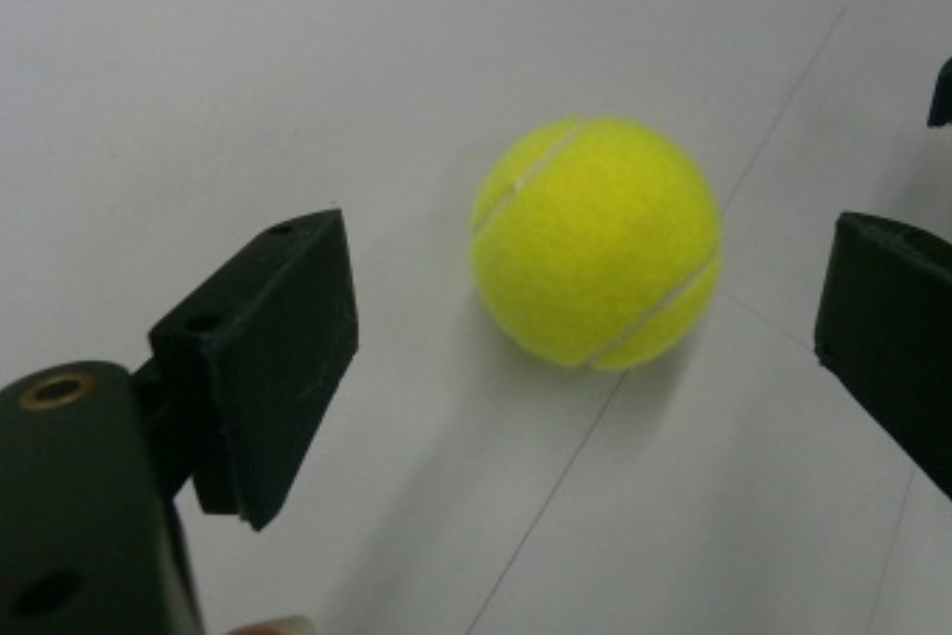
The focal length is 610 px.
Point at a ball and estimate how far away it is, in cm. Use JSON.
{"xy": [595, 239], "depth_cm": 13.5}
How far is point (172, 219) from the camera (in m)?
0.181
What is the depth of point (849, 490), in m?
0.184
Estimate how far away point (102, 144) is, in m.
0.188
